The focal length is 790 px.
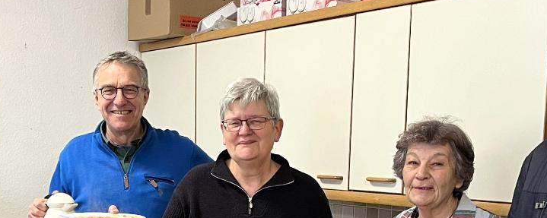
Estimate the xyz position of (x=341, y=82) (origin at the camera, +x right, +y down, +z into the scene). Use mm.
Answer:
(253, -101, 3050)

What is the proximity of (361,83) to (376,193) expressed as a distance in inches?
15.9

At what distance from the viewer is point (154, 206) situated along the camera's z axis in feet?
8.24

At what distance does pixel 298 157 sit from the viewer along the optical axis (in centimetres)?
325

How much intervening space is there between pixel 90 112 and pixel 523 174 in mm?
2759

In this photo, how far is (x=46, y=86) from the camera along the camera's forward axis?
411 centimetres

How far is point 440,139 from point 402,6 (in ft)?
2.27

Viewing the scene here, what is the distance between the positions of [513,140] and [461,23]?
0.42 meters

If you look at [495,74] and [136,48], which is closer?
[495,74]

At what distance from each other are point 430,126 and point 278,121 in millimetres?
443

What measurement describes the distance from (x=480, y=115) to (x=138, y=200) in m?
1.11

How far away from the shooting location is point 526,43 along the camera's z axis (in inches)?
95.9

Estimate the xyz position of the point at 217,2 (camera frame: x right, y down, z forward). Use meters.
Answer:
(-0.29, -0.54, 4.05)

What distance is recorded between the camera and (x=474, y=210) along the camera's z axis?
227cm

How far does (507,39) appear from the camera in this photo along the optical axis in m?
2.49

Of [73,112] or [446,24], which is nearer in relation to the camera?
[446,24]

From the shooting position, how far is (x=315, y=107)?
3.16 meters

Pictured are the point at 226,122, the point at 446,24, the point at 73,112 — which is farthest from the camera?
the point at 73,112

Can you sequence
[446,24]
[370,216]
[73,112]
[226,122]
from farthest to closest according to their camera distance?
[73,112]
[370,216]
[446,24]
[226,122]

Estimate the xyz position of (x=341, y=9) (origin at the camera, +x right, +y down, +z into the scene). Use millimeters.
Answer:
(255, -376, 3037)

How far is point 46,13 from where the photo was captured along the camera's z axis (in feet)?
13.4

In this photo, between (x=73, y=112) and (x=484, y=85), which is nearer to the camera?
(x=484, y=85)

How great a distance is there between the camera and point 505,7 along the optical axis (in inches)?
98.2
